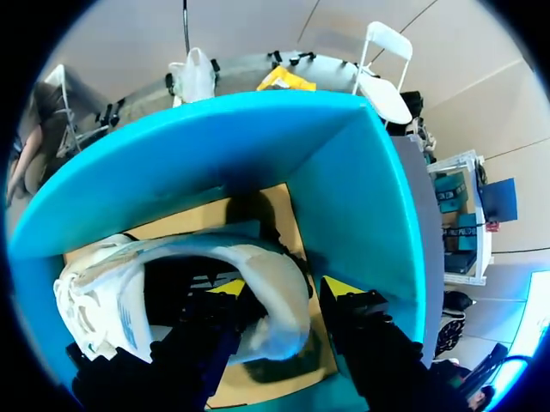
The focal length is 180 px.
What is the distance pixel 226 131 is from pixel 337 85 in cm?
169.9

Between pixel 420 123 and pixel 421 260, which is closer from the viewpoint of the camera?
pixel 421 260

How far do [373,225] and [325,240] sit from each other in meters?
0.061

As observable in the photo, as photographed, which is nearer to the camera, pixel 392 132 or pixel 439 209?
pixel 439 209

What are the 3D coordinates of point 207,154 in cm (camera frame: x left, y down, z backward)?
(3.6, -2.5, -7.3)

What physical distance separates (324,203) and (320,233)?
0.104 ft

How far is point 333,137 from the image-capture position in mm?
94

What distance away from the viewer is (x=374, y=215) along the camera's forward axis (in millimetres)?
82

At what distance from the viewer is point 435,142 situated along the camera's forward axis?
1.034 meters

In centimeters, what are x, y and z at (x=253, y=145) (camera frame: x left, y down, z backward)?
(1.6, -3.1, -8.1)

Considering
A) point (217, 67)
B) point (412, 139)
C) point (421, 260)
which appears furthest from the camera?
point (217, 67)

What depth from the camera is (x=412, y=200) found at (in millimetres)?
64

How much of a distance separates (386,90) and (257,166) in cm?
119.3

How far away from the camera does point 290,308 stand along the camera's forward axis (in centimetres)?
6.3

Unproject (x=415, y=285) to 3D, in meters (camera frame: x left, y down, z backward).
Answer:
(-0.059, 0.034, -0.063)

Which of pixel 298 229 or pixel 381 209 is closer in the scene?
pixel 381 209

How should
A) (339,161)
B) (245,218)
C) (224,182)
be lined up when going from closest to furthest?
(339,161)
(224,182)
(245,218)

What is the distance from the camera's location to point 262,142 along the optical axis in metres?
0.081

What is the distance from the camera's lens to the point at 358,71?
73.0 centimetres

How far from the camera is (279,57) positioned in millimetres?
1026

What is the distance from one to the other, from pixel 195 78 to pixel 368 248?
120.1 centimetres

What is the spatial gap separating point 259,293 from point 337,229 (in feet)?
0.239

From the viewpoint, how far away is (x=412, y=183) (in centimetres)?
27.0
